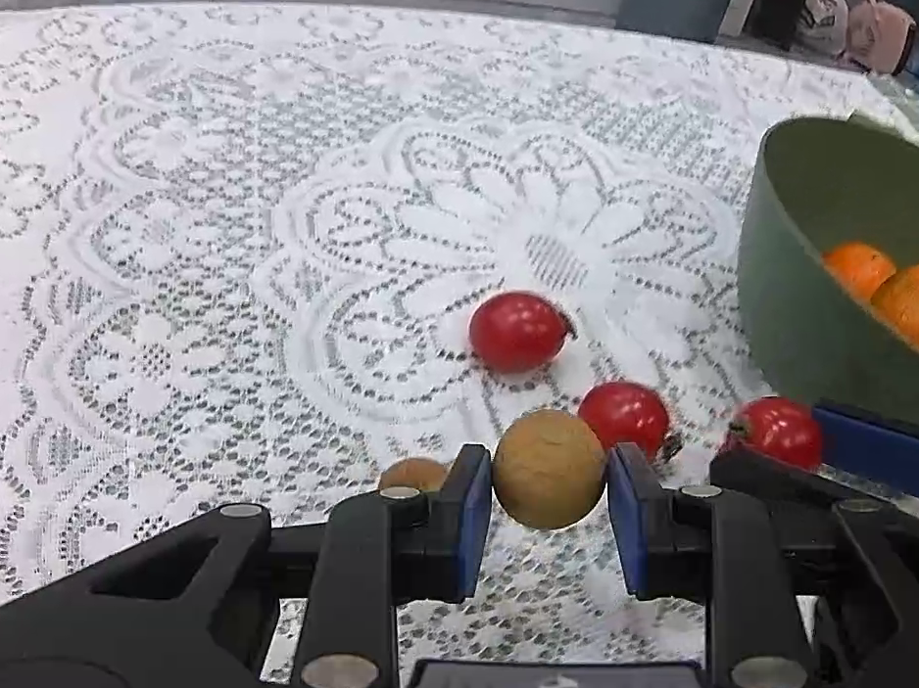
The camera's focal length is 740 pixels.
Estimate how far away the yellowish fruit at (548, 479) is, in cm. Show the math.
Actual size ≈ 2.5 cm
Edges: (548, 408), (548, 529)
Size in pixels = 529 − 408 = 121 px
Depth = focal length × actual size / size in pixels = 740 × 2.5 / 121 = 15.3 cm
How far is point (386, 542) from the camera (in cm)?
9.1
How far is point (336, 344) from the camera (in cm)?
26.7
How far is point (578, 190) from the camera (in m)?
0.39
